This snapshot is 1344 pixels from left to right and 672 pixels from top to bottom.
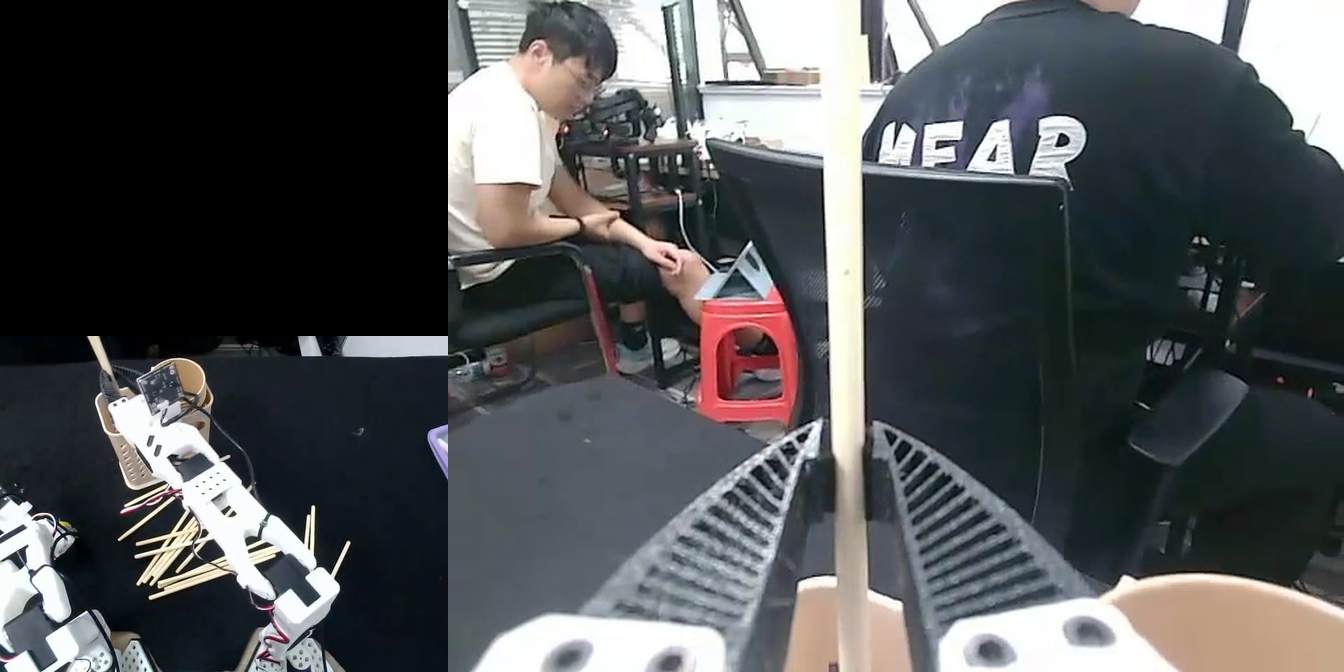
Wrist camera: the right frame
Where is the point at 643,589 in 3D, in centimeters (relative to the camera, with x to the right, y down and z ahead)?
(-3.3, 3.5, 8.6)

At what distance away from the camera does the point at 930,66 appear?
2.430ft

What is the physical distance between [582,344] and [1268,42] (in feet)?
7.299

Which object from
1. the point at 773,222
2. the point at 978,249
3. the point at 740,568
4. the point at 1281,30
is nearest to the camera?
the point at 740,568

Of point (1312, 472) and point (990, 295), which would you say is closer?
point (990, 295)

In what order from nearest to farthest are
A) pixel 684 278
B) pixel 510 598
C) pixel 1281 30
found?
pixel 510 598
pixel 1281 30
pixel 684 278

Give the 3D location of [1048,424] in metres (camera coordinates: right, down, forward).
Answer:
(0.144, 0.088, 0.574)

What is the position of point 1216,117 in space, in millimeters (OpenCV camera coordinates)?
(315, -202, 611)

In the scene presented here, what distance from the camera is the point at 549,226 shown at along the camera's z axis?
66.98 inches

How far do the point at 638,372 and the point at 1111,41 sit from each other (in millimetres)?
1904

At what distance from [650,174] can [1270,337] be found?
190.2 centimetres

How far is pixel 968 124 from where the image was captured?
68.8 centimetres

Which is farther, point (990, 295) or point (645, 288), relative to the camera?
point (645, 288)

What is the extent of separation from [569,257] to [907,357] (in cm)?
149.2

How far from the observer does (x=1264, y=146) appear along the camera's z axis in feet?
2.039

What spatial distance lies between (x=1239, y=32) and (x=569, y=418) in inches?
51.96

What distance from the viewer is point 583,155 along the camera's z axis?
78.52 inches

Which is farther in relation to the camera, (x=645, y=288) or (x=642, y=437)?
(x=645, y=288)

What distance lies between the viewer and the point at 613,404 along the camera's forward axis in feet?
1.940

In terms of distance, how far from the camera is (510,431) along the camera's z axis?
0.551m

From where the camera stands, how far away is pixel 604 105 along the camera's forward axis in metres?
1.964

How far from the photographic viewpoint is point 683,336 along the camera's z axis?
82.21 inches

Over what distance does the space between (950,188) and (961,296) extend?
10.5 cm
